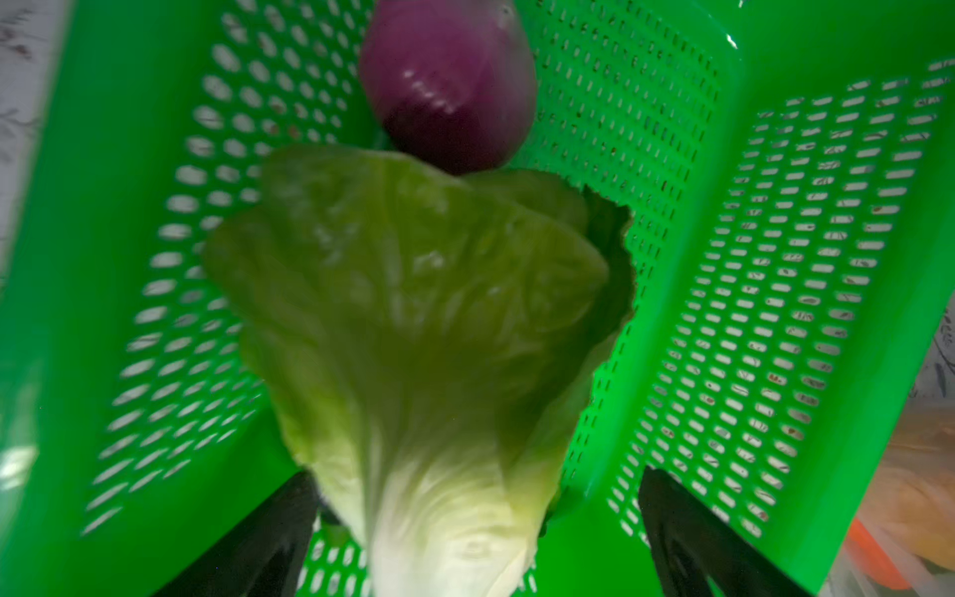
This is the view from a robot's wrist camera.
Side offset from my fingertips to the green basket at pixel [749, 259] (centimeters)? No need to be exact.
right by 15
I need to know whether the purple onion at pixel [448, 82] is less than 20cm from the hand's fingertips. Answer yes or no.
Yes.
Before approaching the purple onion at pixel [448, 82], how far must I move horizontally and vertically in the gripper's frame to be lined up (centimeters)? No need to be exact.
left by 1; up by 10
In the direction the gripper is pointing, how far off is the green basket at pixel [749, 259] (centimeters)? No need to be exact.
11
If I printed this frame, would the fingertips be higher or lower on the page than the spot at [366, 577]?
Higher.
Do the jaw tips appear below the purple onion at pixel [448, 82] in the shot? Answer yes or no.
Yes.
